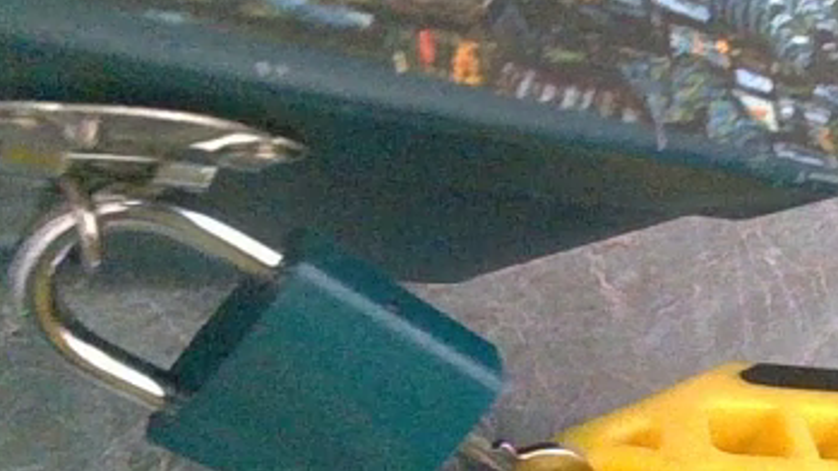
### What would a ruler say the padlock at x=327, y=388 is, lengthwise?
42 millimeters

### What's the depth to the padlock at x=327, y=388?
85 millimeters

